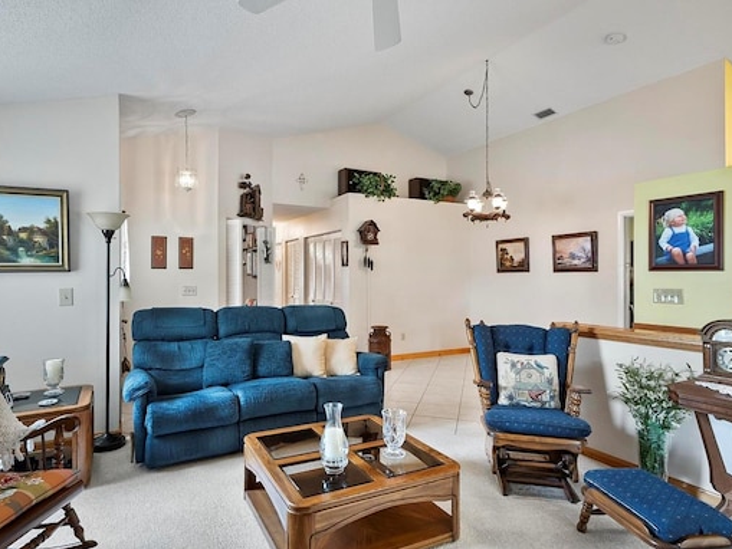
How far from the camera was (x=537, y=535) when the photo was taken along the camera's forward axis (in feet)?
7.26

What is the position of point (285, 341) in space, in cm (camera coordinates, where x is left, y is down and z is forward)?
(72, 59, 371)

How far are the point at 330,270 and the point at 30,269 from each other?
4.39 m

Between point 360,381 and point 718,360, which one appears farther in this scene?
point 360,381

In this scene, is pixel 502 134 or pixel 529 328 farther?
pixel 502 134

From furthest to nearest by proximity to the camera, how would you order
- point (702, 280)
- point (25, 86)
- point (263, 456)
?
point (702, 280) > point (25, 86) > point (263, 456)

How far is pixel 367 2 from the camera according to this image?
2.92m

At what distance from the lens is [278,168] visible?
253 inches

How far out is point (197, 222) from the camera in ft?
18.2

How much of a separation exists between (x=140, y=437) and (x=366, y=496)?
1831 mm

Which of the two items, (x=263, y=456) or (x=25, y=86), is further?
(x=25, y=86)

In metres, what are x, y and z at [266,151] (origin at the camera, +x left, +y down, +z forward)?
(1.47, -1.81, 6.21)

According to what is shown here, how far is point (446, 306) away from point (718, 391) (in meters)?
5.36

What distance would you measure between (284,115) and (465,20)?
7.42 ft

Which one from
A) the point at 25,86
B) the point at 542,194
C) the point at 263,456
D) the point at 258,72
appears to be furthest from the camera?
the point at 542,194

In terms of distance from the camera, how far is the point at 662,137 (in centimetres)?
527

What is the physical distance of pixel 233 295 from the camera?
5.60 m

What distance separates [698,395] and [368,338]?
4570 mm

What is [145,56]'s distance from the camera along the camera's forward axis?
2.91 metres

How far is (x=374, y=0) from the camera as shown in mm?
2200

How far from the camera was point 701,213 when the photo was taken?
436 cm

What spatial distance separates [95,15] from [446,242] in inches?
239

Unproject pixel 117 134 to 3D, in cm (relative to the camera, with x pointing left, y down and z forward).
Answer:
(210, -118, 346)
